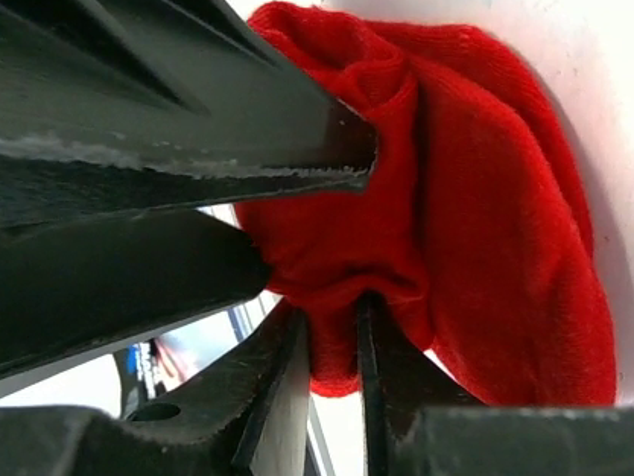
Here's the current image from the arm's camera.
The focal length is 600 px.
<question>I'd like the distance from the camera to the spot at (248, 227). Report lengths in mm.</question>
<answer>The depth is 129 millimetres.</answer>
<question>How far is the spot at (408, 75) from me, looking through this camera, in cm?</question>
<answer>It's about 10.7 centimetres away.</answer>
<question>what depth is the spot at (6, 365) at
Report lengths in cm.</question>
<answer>The spot at (6, 365) sits about 9.4 centimetres away.</answer>
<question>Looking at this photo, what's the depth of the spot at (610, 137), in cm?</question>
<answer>Roughly 8.6 centimetres.</answer>
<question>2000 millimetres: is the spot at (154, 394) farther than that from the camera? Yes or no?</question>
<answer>no</answer>
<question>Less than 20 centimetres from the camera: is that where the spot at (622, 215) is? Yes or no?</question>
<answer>yes</answer>
